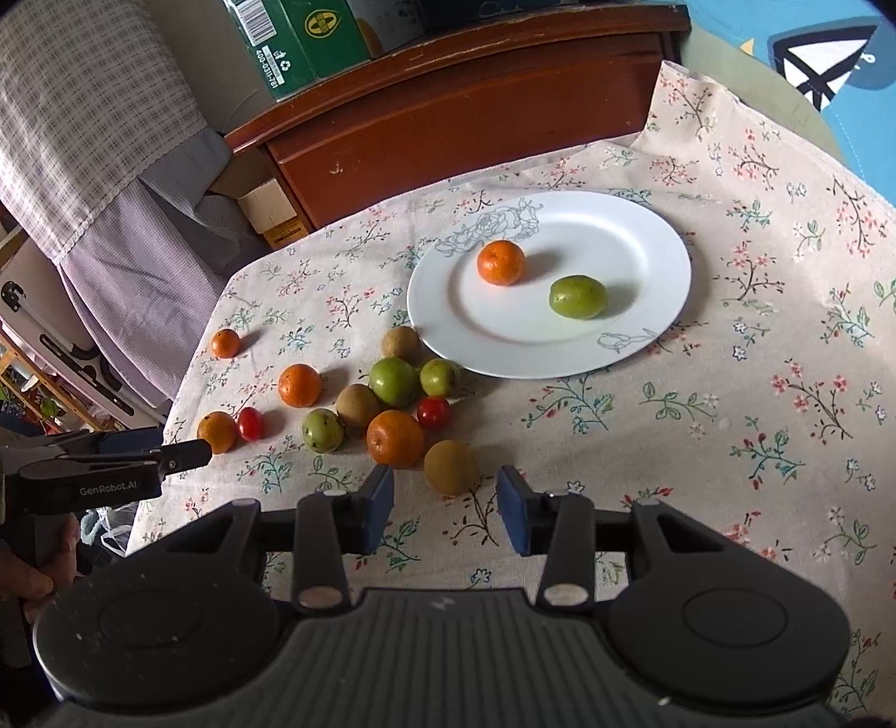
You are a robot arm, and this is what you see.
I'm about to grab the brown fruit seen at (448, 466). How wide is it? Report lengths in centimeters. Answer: About 2.8 centimeters.
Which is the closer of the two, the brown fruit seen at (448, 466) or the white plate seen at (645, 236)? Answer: The brown fruit.
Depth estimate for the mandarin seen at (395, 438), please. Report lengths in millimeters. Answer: About 219 millimeters.
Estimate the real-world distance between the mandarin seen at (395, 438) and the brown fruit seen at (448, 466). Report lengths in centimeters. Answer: About 3.4 centimeters.
